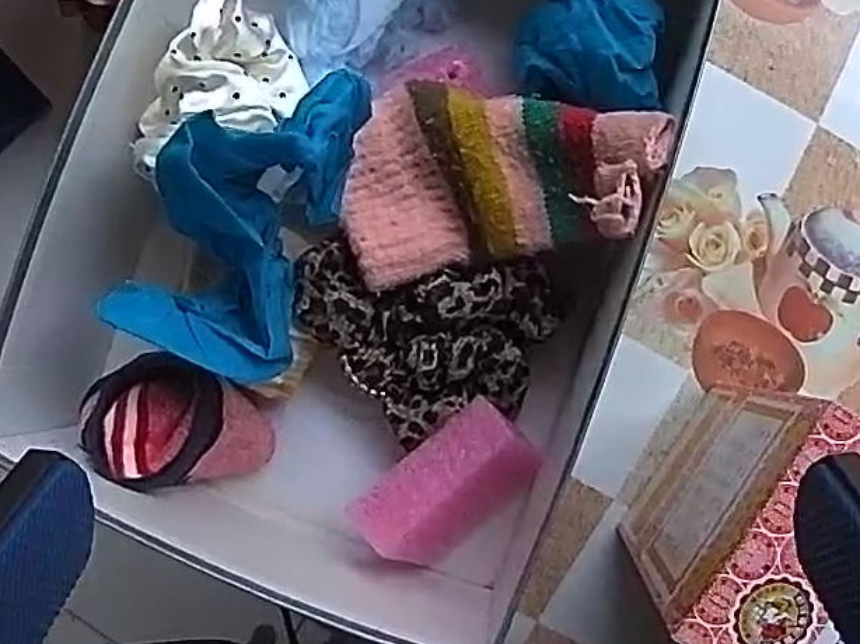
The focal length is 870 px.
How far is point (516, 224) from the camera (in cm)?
31.6
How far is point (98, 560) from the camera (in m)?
0.907
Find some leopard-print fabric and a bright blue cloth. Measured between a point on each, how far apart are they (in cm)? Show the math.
Leopard-print fabric: pixel (434, 333), depth ≈ 33.1 cm
Bright blue cloth: pixel (224, 221), depth ≈ 27.7 cm
Difference across the image ≈ 8.1 cm
Depth difference = 33.1 − 27.7 = 5.4 cm
Straight-line distance = √(difference across the image² + depth difference²) = √(8.1² + 5.4²) = 9.7 cm
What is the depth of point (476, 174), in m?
0.317
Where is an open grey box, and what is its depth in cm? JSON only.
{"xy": [63, 221], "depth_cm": 30.4}
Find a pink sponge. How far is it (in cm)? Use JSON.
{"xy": [441, 487], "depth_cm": 30.7}
